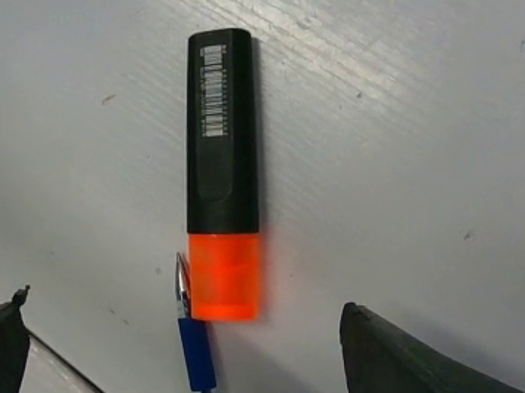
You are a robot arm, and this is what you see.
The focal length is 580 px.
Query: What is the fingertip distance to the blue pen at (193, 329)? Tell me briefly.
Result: About 7.8 centimeters.
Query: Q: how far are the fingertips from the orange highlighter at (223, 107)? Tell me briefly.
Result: Looks like 8.9 centimeters.
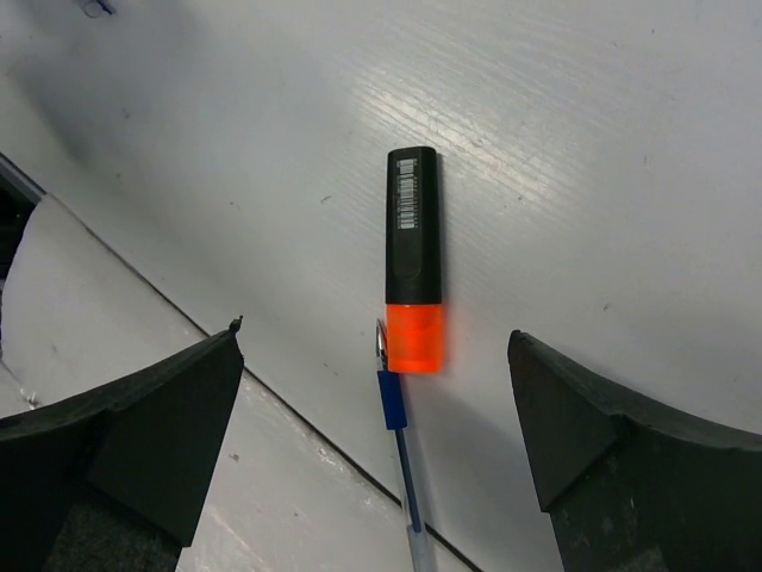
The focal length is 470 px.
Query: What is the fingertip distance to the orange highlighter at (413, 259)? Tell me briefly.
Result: About 7.3 centimeters.
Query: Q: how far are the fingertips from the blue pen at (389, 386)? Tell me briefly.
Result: Looks like 8.5 centimeters.
